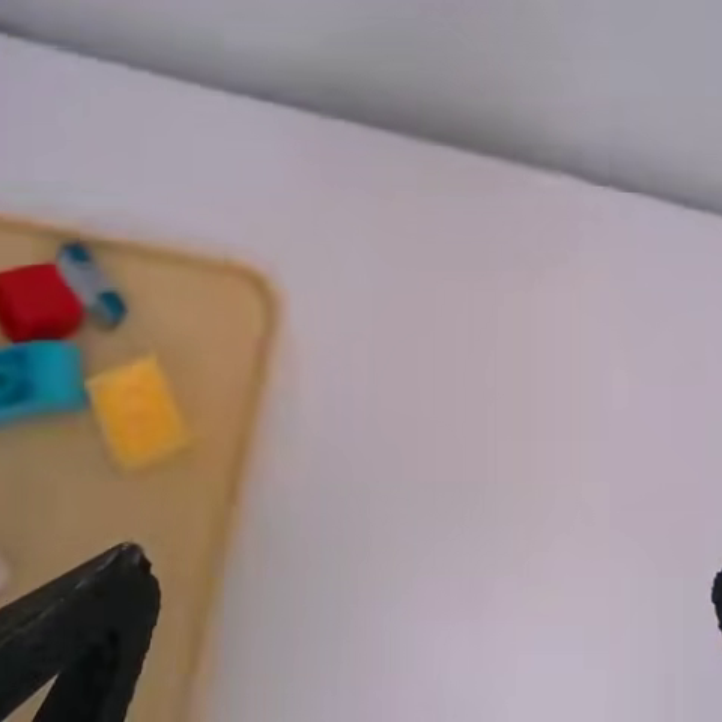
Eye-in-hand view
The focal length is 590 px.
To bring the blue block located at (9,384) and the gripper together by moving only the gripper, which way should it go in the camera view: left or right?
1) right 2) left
2
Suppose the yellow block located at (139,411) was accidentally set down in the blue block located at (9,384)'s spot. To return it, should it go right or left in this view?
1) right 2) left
1
